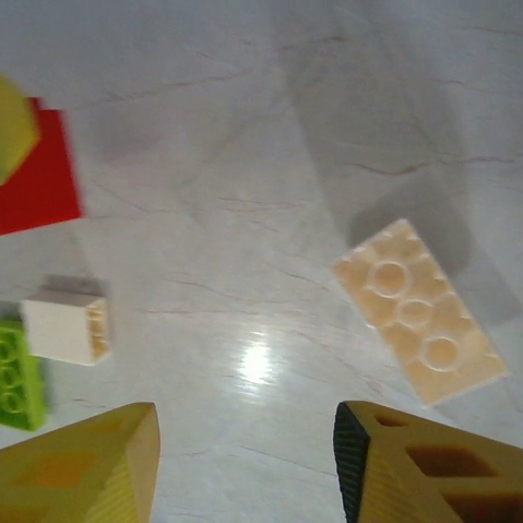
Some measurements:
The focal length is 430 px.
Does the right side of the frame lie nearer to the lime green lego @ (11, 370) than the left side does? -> no
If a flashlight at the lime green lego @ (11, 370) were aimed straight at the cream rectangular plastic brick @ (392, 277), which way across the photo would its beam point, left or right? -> right
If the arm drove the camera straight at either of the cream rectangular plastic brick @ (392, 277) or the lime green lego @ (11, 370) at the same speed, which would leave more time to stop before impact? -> the lime green lego
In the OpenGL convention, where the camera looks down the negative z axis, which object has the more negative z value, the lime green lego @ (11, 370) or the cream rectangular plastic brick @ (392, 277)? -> the lime green lego
